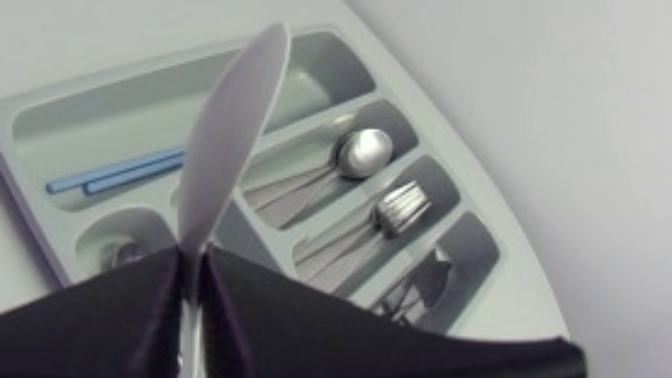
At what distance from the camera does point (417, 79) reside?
0.737 metres

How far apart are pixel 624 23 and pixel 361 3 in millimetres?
358

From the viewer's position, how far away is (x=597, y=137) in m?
0.647

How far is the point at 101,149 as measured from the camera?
341 mm

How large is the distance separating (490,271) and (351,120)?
18.3 centimetres

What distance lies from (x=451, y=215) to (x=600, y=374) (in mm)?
488

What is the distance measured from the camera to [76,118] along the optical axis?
0.325 metres

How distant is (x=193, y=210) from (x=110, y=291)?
2.8 cm

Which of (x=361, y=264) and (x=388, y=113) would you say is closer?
(x=361, y=264)

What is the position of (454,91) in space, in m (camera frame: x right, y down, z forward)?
(0.159, -0.123, 0.718)

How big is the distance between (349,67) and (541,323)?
0.368 metres

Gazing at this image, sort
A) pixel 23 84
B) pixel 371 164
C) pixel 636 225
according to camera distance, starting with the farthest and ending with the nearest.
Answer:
pixel 636 225 → pixel 371 164 → pixel 23 84

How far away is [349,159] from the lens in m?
0.493

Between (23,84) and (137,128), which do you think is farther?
(137,128)

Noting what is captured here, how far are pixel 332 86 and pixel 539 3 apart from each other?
0.970ft

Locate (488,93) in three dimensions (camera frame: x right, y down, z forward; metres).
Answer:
(0.201, -0.116, 0.696)

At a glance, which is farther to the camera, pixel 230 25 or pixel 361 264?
pixel 230 25

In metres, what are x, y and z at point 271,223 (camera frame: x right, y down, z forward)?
(-0.047, 0.025, 0.407)

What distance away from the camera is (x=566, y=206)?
698mm

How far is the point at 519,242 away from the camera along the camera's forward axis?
2.197 feet

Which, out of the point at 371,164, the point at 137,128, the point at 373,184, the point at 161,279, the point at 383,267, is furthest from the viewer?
the point at 371,164

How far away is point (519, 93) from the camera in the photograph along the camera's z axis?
2.217 ft

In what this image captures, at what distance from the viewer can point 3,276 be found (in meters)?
0.257
